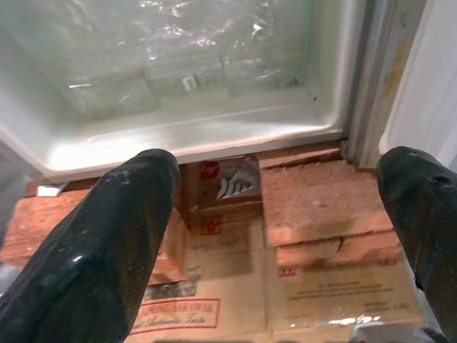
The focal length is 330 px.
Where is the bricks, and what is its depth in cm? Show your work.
Pixel: (322, 197)
Opposite edges: (319, 162), (330, 237)
Apparent size = sqrt((330 - 319)**2 + (237 - 162)**2) = 76 px
Physical size ~ 10.1 cm
Distance from the camera = focal length * physical size / apparent size = 330 * 10.1 / 76 = 43.9 cm
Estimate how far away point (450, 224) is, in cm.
6.8
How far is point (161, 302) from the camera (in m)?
0.554
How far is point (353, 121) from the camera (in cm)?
37.5
